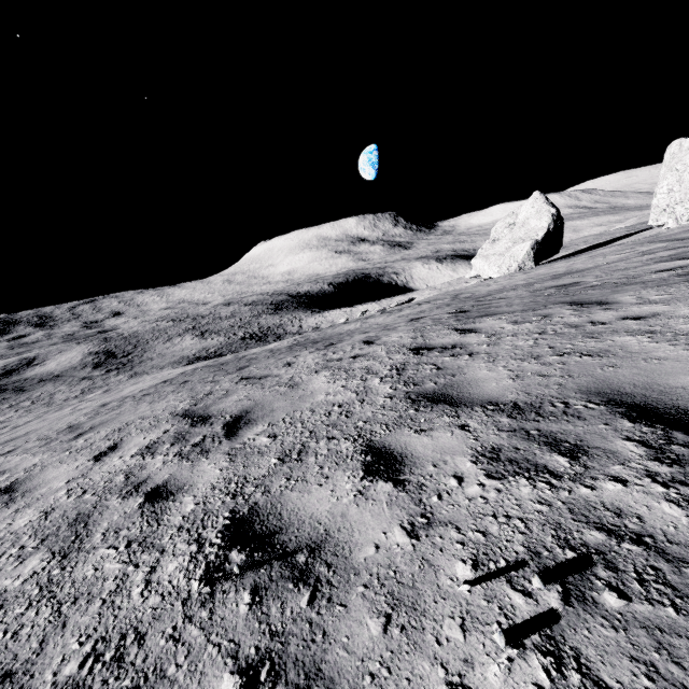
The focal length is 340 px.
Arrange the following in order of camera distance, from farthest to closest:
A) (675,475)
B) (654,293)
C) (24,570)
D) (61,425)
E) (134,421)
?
(61,425)
(134,421)
(654,293)
(24,570)
(675,475)

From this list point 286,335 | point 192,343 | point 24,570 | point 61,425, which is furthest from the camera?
point 192,343

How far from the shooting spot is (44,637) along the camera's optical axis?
5.75ft

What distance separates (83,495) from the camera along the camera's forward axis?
11.2 ft

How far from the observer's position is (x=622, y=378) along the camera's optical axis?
2988 millimetres

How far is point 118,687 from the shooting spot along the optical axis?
142 centimetres

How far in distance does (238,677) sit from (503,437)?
208 centimetres

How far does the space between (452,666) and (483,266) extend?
29.0 metres

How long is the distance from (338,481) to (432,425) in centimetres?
99

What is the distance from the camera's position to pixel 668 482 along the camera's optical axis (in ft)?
5.83

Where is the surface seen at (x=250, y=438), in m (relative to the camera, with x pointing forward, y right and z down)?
(3.73, -1.02, 1.02)

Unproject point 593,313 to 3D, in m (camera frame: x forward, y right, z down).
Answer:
(5.08, 3.67, -0.45)

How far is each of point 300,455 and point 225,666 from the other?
167 cm

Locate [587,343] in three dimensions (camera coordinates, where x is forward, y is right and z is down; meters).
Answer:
(4.02, 2.83, -0.01)

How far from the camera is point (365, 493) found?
90.5 inches

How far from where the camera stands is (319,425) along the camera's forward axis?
3.59 meters

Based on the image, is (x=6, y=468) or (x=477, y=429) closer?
(x=477, y=429)

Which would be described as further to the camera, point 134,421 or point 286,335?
point 286,335

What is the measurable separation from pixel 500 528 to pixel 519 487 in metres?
0.35

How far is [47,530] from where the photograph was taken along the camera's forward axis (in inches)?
114

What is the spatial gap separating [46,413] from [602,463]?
2371cm

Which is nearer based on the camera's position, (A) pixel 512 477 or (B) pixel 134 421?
(A) pixel 512 477

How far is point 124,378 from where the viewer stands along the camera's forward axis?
4616 cm
